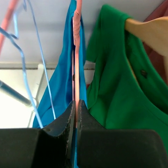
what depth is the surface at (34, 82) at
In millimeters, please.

578

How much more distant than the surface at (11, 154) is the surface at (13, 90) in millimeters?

385

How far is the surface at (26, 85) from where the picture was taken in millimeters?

580

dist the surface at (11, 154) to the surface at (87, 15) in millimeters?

409

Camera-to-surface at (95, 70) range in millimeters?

438

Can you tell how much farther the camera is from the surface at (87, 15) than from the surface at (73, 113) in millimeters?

276

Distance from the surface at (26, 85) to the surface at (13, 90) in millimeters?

167

